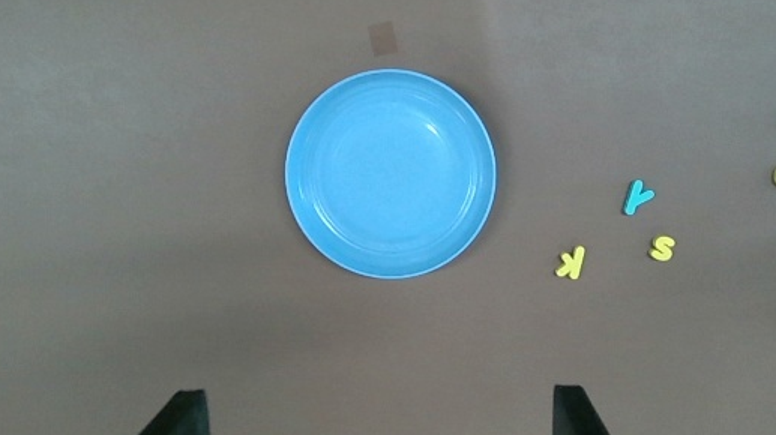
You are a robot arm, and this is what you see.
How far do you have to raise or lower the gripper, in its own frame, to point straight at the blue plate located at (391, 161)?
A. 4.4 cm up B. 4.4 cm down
A.
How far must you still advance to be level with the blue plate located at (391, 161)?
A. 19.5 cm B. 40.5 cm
B.
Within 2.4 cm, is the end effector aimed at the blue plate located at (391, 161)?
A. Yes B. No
B.
